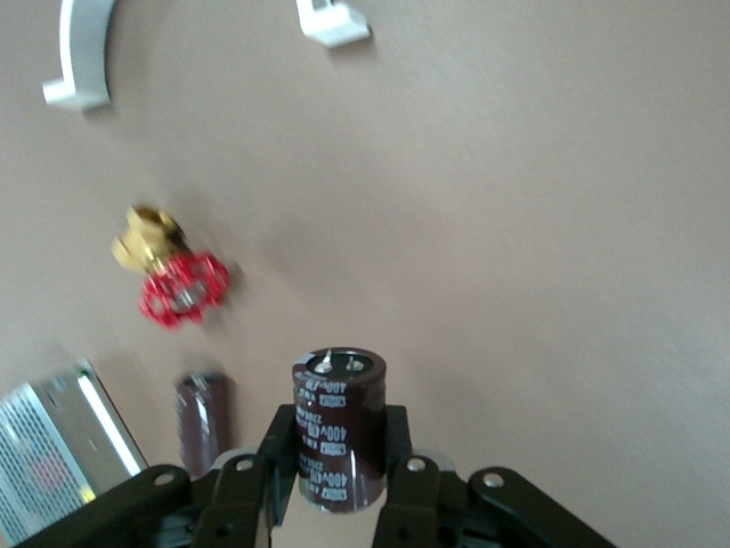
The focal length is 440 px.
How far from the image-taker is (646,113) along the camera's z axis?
0.647ft

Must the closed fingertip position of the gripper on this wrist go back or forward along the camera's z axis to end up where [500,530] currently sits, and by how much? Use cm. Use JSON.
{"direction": "back", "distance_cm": 6.3}

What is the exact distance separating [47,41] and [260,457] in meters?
0.318

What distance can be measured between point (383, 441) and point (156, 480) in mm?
66

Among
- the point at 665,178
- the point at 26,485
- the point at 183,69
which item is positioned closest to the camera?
the point at 665,178

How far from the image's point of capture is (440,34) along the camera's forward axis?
21.6 centimetres

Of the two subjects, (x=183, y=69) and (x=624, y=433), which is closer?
(x=624, y=433)

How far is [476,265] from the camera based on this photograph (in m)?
0.230

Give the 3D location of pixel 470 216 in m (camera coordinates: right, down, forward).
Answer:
(0.052, -0.032, 0.227)

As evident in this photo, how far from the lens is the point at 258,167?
0.257 m

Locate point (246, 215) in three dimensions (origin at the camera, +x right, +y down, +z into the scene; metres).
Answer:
(-0.073, -0.038, 0.264)

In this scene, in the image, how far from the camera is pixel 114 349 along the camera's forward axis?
0.315 meters

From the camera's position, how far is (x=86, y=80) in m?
0.263

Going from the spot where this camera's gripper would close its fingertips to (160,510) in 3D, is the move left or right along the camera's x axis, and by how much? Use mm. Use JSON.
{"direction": "left", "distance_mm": 38}

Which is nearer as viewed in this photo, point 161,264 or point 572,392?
point 572,392

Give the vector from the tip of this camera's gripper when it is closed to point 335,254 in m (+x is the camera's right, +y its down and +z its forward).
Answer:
(-0.008, -0.076, 0.088)

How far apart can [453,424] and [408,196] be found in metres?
0.129

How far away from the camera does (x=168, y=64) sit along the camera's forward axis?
26.3 cm

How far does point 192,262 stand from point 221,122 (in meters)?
0.085

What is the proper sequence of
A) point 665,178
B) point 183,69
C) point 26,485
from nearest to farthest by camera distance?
point 665,178
point 183,69
point 26,485

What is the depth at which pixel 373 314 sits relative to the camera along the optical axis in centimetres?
25.2

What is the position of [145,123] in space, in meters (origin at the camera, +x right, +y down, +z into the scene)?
(-0.140, -0.097, 0.275)

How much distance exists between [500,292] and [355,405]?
5.03 inches

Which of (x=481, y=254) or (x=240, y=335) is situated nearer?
(x=481, y=254)

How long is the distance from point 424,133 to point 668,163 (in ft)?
0.370

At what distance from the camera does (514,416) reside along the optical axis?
238mm

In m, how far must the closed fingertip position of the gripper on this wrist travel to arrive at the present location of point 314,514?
0.157
